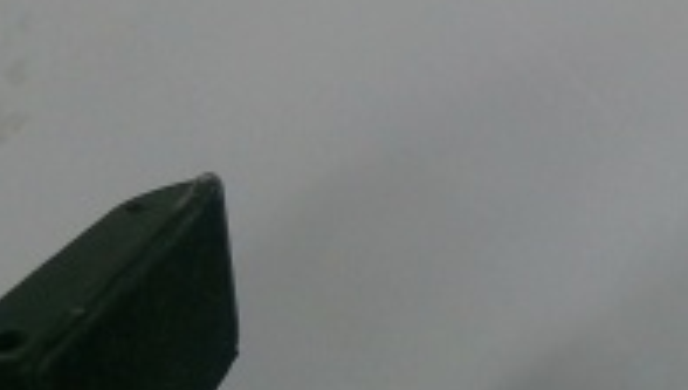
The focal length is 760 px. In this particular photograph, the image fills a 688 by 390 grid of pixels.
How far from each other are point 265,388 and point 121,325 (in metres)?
0.092

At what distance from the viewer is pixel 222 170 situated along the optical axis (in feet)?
0.664

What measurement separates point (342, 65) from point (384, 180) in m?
0.043

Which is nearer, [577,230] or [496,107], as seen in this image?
[577,230]

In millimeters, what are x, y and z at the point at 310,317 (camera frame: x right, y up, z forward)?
(-6, -26, 170)

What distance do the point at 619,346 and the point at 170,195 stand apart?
0.096 meters

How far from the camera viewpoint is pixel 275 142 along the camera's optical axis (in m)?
0.203

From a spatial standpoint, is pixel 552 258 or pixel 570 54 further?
pixel 570 54

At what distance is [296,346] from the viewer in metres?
0.167

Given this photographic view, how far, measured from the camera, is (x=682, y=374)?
13.9cm

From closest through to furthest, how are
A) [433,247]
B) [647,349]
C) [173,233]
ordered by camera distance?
[173,233] → [647,349] → [433,247]

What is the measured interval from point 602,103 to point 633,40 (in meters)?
0.023

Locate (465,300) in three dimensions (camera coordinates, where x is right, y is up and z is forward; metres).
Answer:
(0.026, -0.022, 0.161)

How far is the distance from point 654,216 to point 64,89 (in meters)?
0.169

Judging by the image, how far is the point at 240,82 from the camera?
0.720 feet

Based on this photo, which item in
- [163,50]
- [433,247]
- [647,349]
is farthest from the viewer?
[163,50]

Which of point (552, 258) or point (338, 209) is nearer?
point (552, 258)

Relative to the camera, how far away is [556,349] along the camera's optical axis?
150 millimetres

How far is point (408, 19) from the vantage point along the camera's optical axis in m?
0.216

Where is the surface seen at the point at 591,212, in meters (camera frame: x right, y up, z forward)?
(0.055, -0.004, 0.165)

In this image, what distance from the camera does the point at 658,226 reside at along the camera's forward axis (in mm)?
158

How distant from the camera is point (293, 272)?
0.179 m
